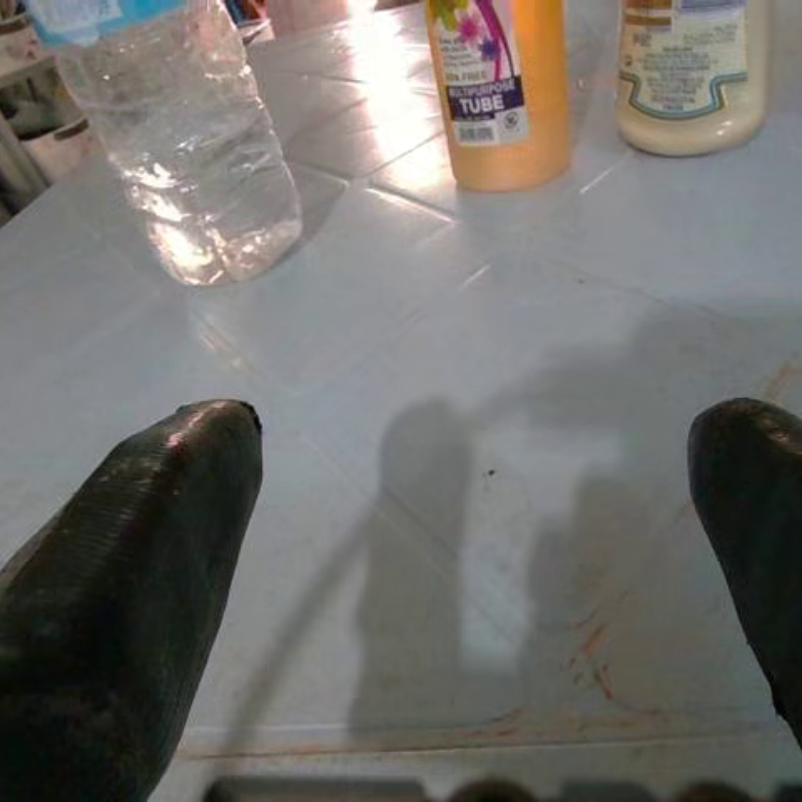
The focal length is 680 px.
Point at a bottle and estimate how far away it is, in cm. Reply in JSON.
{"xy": [157, 76], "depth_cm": 22.3}
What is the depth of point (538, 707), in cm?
12.6
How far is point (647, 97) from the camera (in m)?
0.268
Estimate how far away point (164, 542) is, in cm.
6.8
